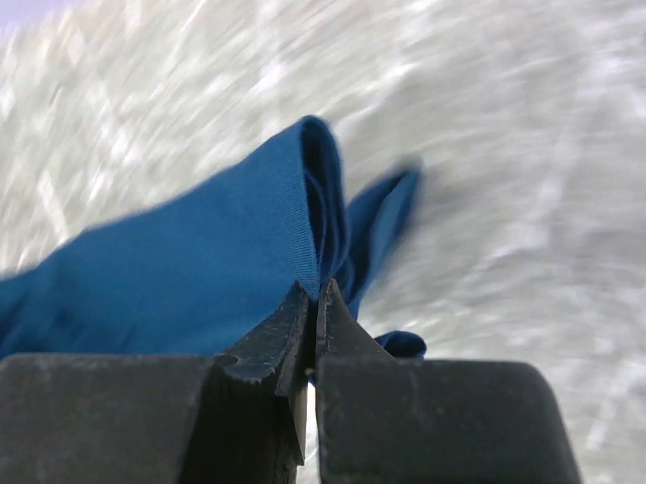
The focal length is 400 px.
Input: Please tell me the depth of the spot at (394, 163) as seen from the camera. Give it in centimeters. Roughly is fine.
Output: Roughly 37 centimeters.
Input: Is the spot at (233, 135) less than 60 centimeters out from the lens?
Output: yes
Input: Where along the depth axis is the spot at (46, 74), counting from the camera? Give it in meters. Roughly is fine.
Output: Close to 0.42 meters.
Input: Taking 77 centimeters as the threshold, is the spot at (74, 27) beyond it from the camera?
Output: no
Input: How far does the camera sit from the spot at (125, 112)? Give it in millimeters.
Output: Close to 409 millimeters.
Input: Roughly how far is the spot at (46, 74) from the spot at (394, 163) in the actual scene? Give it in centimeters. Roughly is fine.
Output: Roughly 39 centimeters in a straight line.
